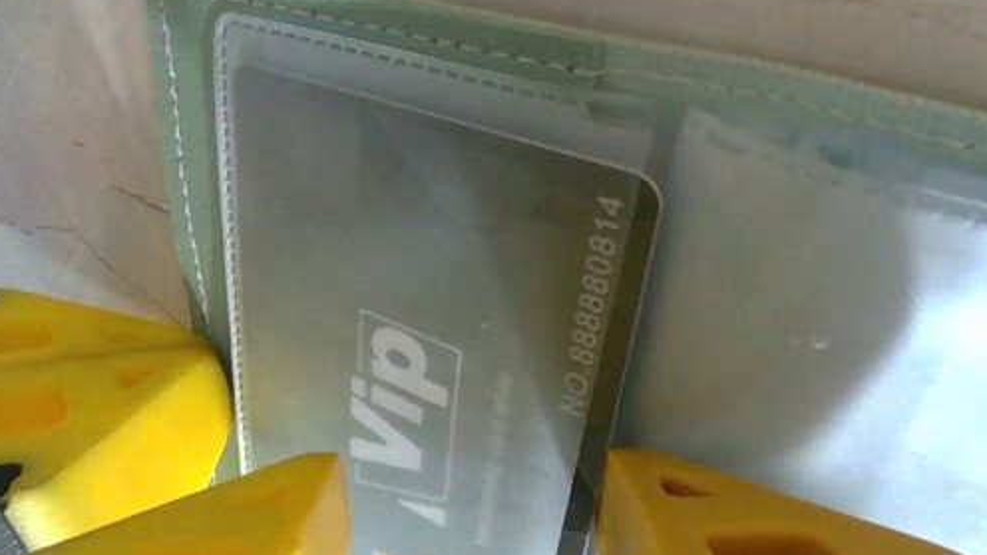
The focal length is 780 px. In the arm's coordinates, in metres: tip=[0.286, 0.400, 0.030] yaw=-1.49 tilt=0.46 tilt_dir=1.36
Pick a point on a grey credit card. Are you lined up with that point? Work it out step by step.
Grey credit card: pixel (426, 297)
Where the gripper would land: (492, 459)
Gap right in the picture ≈ -0.008 m
Gap up in the picture ≈ 0.022 m
Picture right, in the arm's axes = (cos(yaw), sin(yaw)) = (cos(-1.49), sin(-1.49)) = (0.081, -0.997)
Picture up, in the arm's axes = (-sin(yaw), cos(yaw)) = (0.997, 0.081)
Move = gap right × picture right + gap up × picture up = -0.008 × (0.081, -0.997) + 0.022 × (0.997, 0.081) = (0.021, 0.010) m
Target = tip + move = (0.286, 0.400) + (0.021, 0.010) = (0.307, 0.410) m
Distance to move = √(0.021² + 0.010²) = 0.023 m
Lined up (within 0.02 m)? 0.023 ≥ 0.02, so no
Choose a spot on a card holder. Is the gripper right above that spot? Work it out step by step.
Card holder: pixel (349, 18)
Where the gripper would land: (492, 459)
Gap right in the picture ≈ -0.017 m
Gap up in the picture ≈ 0.055 m
Picture right, in the arm's axes = (cos(yaw), sin(yaw)) = (cos(-1.49), sin(-1.49)) = (0.081, -0.997)
Picture up, in the arm's axes = (-sin(yaw), cos(yaw)) = (0.997, 0.081)
Move = gap right × picture right + gap up × picture up = -0.017 × (0.081, -0.997) + 0.055 × (0.997, 0.081) = (0.053, 0.021) m
Target = tip + move = (0.286, 0.400) + (0.053, 0.021) = (0.339, 0.421) m
Distance to move = √(0.053² + 0.021²) = 0.057 m
Lined up (within 0.02 m)? 0.057 ≥ 0.02, so no
